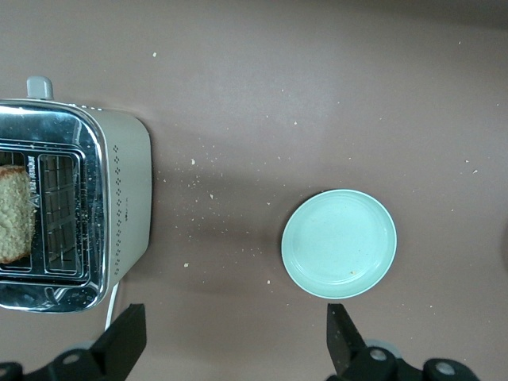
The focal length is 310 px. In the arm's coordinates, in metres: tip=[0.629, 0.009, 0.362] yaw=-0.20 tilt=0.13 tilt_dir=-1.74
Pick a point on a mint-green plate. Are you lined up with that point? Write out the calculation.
Mint-green plate: pixel (339, 238)
Spot straight below the gripper: (249, 183)
Offset right in the picture ≈ 0.155 m
Offset up in the picture ≈ -0.101 m
Picture right, in the arm's axes = (cos(yaw), sin(yaw)) = (cos(-0.20), sin(-0.20)) = (0.980, -0.199)
Picture up, in the arm's axes = (-sin(yaw), cos(yaw)) = (0.199, 0.980)
Move = offset right · picture right + offset up · picture up = 0.155 · (0.980, -0.199) + (-0.101) · (0.199, 0.980) = (0.132, -0.130) m
New position = tip + move = (0.629, 0.009) + (0.132, -0.130) = (0.761, -0.121) m
Distance to move = √(0.132² + (-0.130)²) = 0.185 m
Lined up (within 0.02 m)? 0.185 ≥ 0.02, so no
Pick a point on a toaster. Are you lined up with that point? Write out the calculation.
Toaster: pixel (85, 156)
Spot straight below the gripper: (249, 183)
Offset right in the picture ≈ -0.172 m
Offset up in the picture ≈ 0.068 m
Picture right, in the arm's axes = (cos(yaw), sin(yaw)) = (cos(-0.20), sin(-0.20)) = (0.980, -0.199)
Picture up, in the arm's axes = (-sin(yaw), cos(yaw)) = (0.199, 0.980)
Move = offset right · picture right + offset up · picture up = -0.172 · (0.980, -0.199) + 0.068 · (0.199, 0.980) = (-0.155, 0.101) m
New position = tip + move = (0.629, 0.009) + (-0.155, 0.101) = (0.474, 0.110) m
Distance to move = √((-0.155)² + 0.101²) = 0.185 m
Lined up (within 0.02 m)? 0.185 ≥ 0.02, so no
